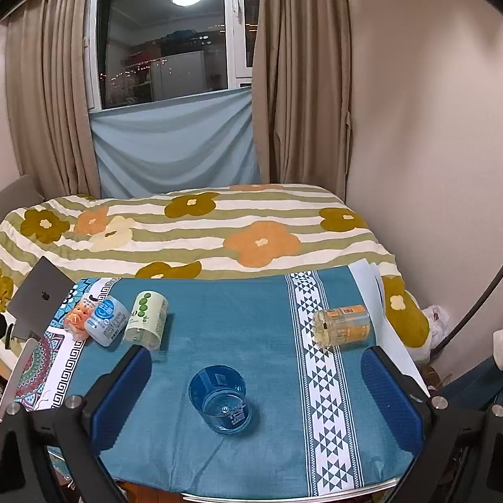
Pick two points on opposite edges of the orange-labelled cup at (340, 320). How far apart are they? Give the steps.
True span ≈ 5.7 cm
Opposite edges: (338, 307), (344, 344)
Apparent span = √((344 - 338)² + (344 - 307)²) = 37 px
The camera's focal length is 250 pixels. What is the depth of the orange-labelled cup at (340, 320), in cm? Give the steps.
Depth = focal length · true span / apparent span = 250 · 5.7 / 37 = 38.5 cm
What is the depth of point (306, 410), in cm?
30.8
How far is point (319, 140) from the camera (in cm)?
133.1
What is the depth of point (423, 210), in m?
0.772
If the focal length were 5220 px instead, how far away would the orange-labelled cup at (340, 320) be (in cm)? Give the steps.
Depth = focal length · true span / apparent span = 5220 · 5.7 / 37 = 804.2 cm
